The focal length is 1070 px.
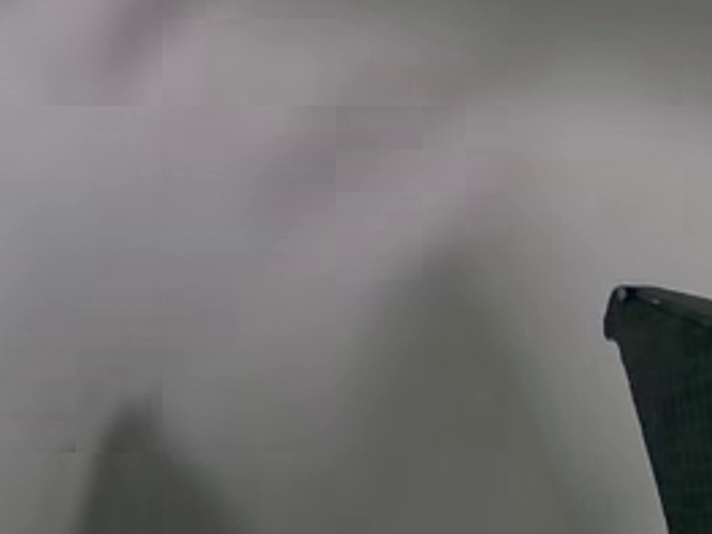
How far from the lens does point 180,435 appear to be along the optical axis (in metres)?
0.134

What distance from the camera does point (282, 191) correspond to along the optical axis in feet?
0.505

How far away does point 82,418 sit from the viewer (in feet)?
0.439

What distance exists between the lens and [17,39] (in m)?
0.169

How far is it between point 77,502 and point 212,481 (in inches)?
0.66

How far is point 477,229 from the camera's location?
0.150 meters

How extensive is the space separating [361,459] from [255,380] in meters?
0.017

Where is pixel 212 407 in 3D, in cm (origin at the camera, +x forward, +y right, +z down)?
(13.6, -1.8, 1.8)

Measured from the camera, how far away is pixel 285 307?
0.144m

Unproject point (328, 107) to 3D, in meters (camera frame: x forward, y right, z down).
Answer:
(0.162, -0.004, -0.024)

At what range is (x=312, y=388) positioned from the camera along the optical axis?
138 millimetres

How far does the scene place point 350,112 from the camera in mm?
162

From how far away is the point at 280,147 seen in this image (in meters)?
0.158

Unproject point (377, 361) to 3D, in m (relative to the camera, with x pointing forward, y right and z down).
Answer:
(0.140, 0.002, 0.012)
